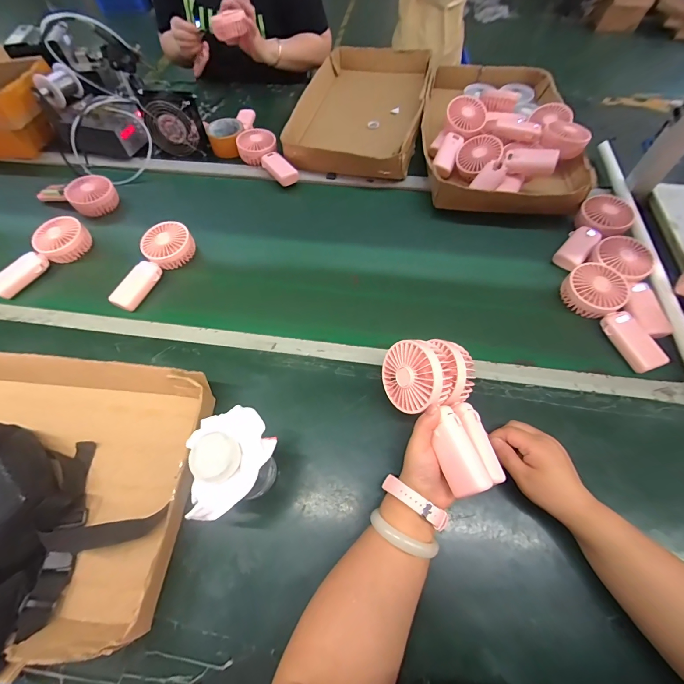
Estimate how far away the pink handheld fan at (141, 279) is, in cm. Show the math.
Opposite edges: (108, 300), (187, 228)
True span ~ 19.3 cm
Apparent span = sqrt((187 - 108)**2 + (300 - 228)**2) = 107 px
Focal length ~ 330 px
Distance from the camera = focal length * true span / apparent span = 330 * 19.3 / 107 = 59.5 cm
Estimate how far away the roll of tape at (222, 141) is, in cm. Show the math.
Opposite edges: (224, 117), (224, 159)
True span ~ 9.8 cm
Apparent span = 159 - 117 = 42 px
Distance from the camera = focal length * true span / apparent span = 330 * 9.8 / 42 = 77.0 cm
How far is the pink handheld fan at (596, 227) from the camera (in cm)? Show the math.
Opposite edges: (552, 261), (630, 207)
True span ~ 17.6 cm
Apparent span = sqrt((630 - 552)**2 + (261 - 207)**2) = 95 px
Distance from the camera = focal length * true span / apparent span = 330 * 17.6 / 95 = 61.1 cm
